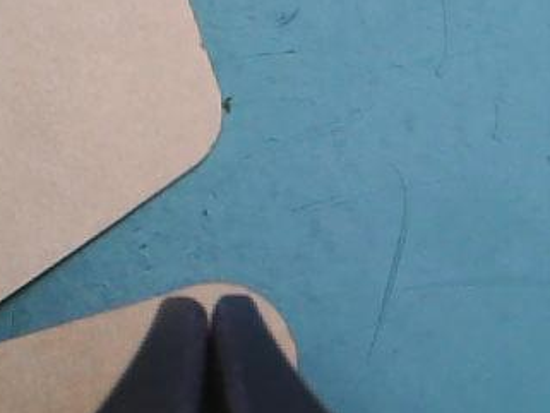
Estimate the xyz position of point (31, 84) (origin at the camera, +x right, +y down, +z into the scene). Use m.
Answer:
(-0.068, -0.034, 0.232)

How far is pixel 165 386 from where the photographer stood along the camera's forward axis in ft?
0.306

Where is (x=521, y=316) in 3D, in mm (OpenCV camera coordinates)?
(62, 27, 227)

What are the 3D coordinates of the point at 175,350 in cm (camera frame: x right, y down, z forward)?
(-1.2, 1.7, 10.1)

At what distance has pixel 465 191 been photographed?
23.4 centimetres

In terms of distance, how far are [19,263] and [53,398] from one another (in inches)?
1.42

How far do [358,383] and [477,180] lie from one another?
63mm

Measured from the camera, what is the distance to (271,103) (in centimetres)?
23.8

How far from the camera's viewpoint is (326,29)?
244mm

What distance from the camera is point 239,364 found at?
0.099 meters

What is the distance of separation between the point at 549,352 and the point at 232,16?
0.123 meters

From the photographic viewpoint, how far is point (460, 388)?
8.72 inches

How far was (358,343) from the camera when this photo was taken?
0.222 m

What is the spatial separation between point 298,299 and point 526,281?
5.9 centimetres

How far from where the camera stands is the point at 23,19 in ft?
0.776

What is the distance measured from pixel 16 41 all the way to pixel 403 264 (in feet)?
0.407

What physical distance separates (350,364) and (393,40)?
0.300 ft

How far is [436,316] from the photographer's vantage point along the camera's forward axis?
225 mm
